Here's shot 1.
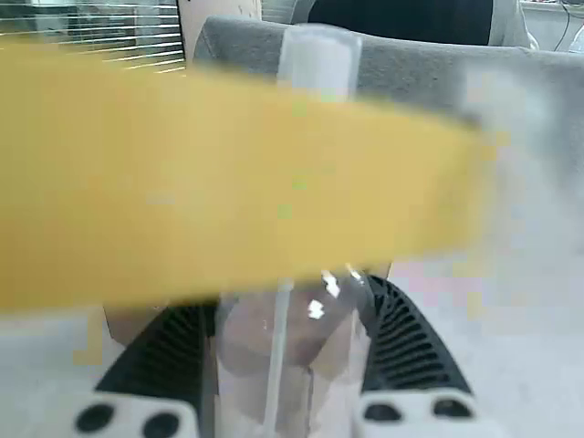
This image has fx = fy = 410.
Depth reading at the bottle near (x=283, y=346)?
The depth of the bottle near (x=283, y=346) is 10.6 centimeters.
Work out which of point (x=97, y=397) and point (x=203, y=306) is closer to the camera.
Comparing how far point (x=97, y=397) and point (x=203, y=306) are from the camera, the nearer is point (x=97, y=397).
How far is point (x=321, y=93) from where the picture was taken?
The range from the camera to point (x=321, y=93) is 8.1 centimeters.
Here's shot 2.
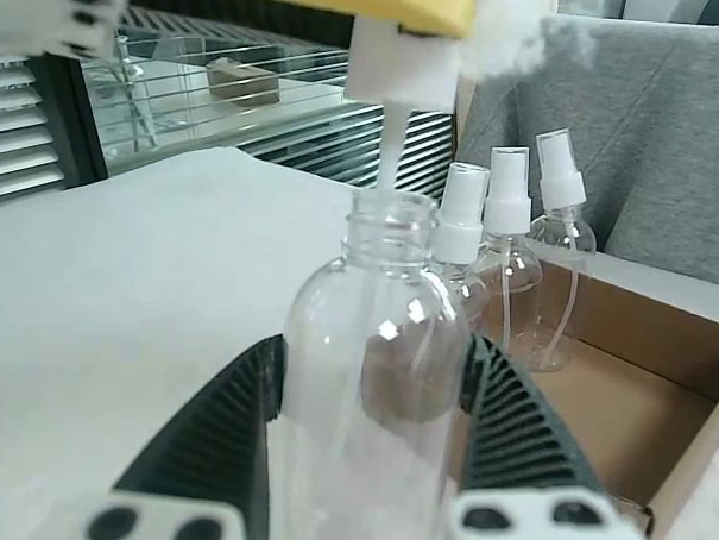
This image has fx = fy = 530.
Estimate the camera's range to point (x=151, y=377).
From the viewpoint of this photo, point (x=151, y=377) is 35.3 centimeters away.
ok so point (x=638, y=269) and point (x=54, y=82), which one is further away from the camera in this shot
Of point (x=638, y=269) and point (x=54, y=82), the more distant from the viewpoint is point (x=54, y=82).
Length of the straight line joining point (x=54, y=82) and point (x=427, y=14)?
As the crow flies, point (x=54, y=82) to point (x=427, y=14) is 64.6 centimeters.
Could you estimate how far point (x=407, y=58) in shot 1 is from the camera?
Point (x=407, y=58) in shot 1 sits 40.5 centimeters from the camera.
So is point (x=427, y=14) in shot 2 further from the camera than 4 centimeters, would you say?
yes
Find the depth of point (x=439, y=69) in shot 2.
Measured from the camera, point (x=439, y=69) in shot 2 is 9.6 centimeters away.
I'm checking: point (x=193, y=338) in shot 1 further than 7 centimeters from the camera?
yes
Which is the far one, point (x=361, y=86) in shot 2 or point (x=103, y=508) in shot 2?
For point (x=361, y=86) in shot 2 versus point (x=103, y=508) in shot 2, the deeper object is point (x=361, y=86) in shot 2.
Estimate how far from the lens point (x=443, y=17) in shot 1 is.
The camera is separated from point (x=443, y=17) in shot 1 by 64.0 centimeters.
